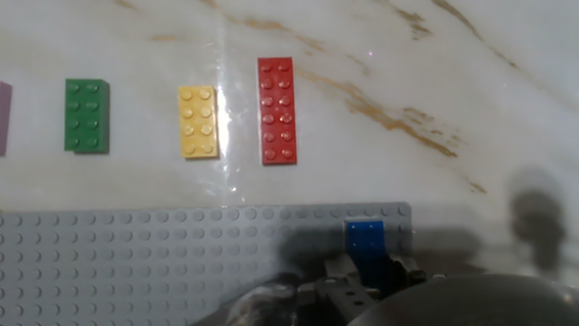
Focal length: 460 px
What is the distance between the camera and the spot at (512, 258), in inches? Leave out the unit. 8.7
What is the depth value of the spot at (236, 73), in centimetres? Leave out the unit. 21.6
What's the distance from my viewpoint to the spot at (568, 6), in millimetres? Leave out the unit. 227
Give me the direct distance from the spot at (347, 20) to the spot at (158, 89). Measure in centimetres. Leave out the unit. 9.4
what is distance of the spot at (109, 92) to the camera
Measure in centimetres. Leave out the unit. 21.2
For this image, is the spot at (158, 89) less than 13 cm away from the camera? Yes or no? no
